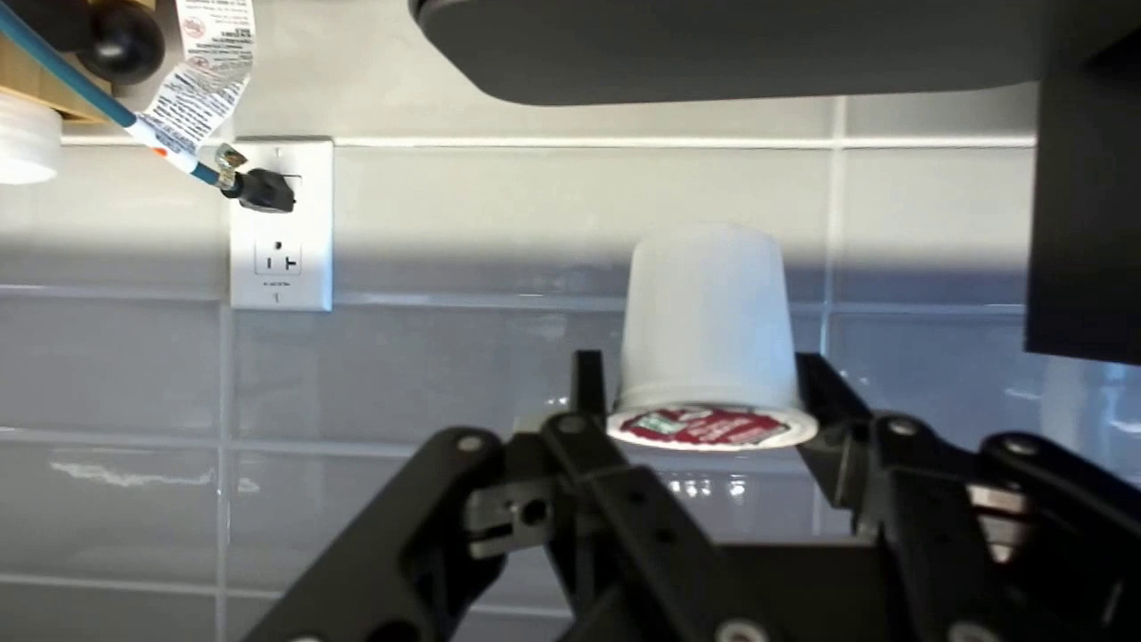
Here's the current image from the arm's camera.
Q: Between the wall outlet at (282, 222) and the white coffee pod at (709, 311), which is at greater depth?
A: the wall outlet
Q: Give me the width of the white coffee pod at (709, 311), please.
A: 4.1cm
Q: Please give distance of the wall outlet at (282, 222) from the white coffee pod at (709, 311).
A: 37.4cm
